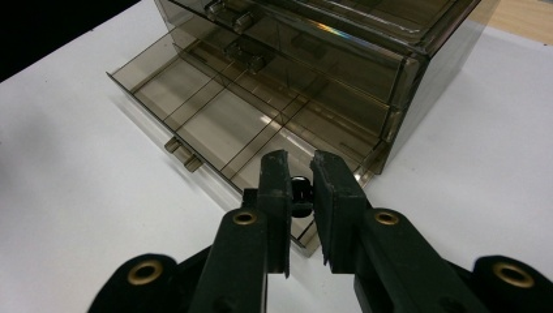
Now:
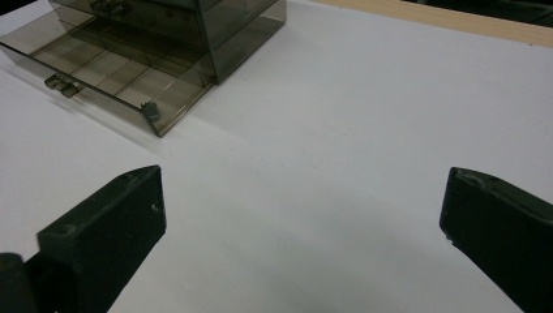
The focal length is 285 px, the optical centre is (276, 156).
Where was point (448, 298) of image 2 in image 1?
out of view
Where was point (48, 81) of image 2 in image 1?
[168, 145]
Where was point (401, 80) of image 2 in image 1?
out of view
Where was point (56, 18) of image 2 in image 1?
[170, 42]
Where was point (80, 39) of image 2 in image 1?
[194, 67]
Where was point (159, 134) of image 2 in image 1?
[307, 252]
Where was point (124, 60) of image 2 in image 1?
[247, 108]
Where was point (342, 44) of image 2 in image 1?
out of view
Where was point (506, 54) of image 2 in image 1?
out of view
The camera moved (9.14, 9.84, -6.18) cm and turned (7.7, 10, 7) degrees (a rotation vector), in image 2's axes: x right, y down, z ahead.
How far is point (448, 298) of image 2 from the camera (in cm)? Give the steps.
In image 1: out of view, so can't triangulate
Depth by eye ≈ 14.7 cm
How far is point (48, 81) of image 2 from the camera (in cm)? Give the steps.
In image 1: (168, 145)
Lens distortion: small
Corrected for the turn = (168, 145) rotated by (-7.7, -10, -7) degrees = (107, 202)
Parallax in y = 202 - 81 = 121 px
Pixels from centre = 202 - 156 = 46 px
Depth = (focal length · move down - pixels from centre · move ahead) / parallax = (285 · 9.84 - 46 · (-6.18)) / 121 = (2804.4 - (-284.28)) / 121 = 3088.68 / 121 = 25.5 cm
